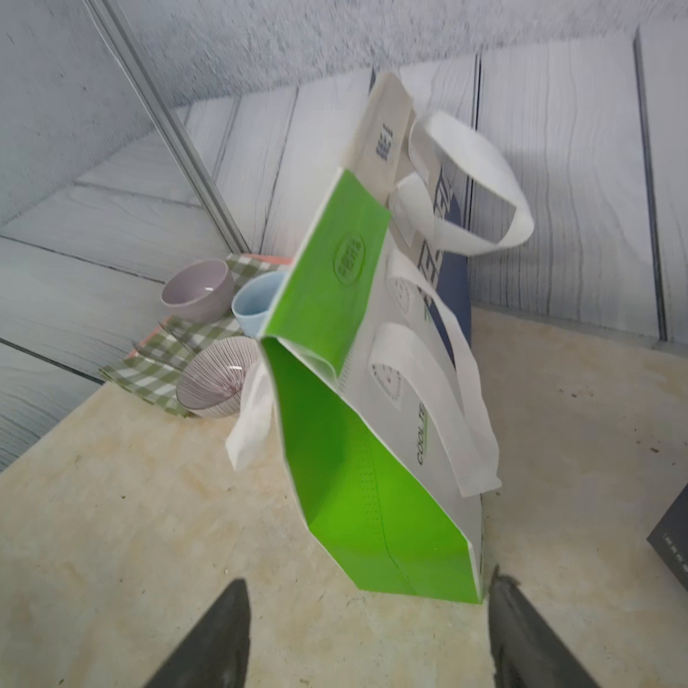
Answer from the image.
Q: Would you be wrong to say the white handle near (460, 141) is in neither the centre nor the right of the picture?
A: yes
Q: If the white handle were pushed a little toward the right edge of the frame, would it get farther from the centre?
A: yes
